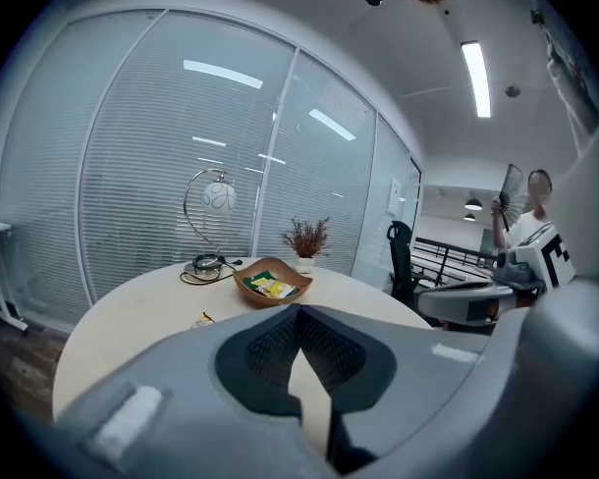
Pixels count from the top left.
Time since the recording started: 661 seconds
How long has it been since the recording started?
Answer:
It has been 661 seconds since the recording started.
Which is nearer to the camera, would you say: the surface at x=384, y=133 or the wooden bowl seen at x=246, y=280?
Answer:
wooden bowl seen at x=246, y=280
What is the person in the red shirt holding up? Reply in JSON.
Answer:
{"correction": "The person's shirt is white, not red.", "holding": "a dark hand fan"}
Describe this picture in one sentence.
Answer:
A gripper reaches over a pale round table with a lamp, a potted plant and a wooden bowl of packets, in an office-like room with glass walls and a person off to the right.
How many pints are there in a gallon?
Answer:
There are 8 pints in a gallon.
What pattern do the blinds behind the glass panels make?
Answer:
The blinds make a pattern of thin horizontal lines.
